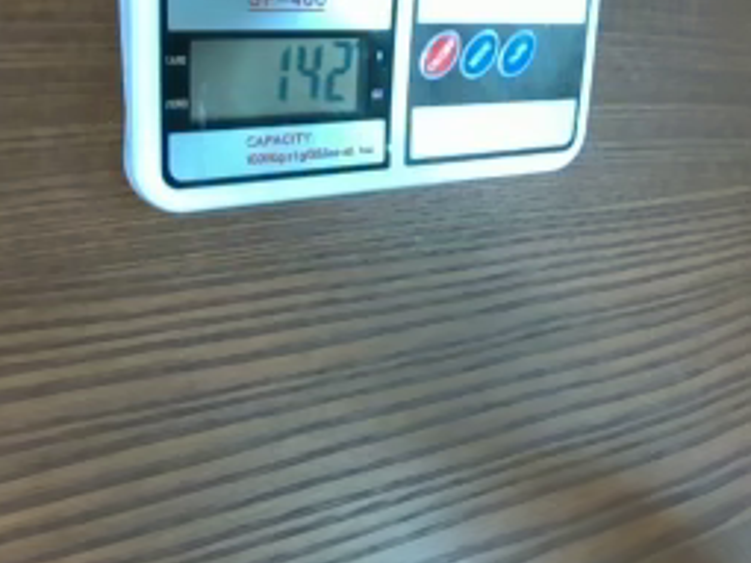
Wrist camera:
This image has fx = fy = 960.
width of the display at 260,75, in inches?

0.8 in

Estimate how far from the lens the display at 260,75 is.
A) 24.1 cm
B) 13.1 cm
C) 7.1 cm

A) 24.1 cm

